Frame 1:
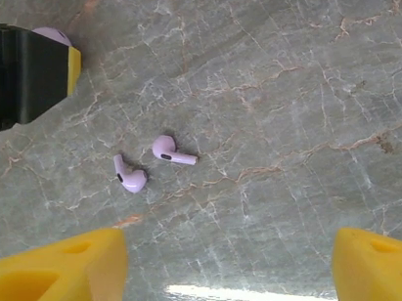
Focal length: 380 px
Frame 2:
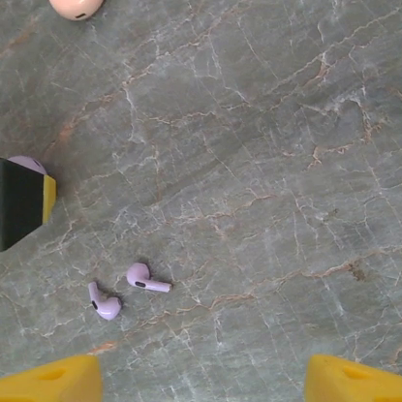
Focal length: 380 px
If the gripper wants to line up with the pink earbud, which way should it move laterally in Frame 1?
Left
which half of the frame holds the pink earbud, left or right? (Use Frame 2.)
Left
